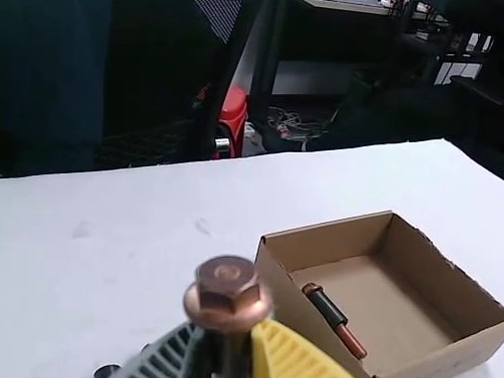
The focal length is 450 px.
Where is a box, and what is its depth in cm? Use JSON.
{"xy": [427, 325], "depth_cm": 47.5}
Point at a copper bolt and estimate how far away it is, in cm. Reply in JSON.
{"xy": [226, 301], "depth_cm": 11.1}
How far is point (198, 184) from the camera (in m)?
0.594
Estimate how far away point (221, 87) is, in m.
0.894
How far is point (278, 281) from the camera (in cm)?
43.5
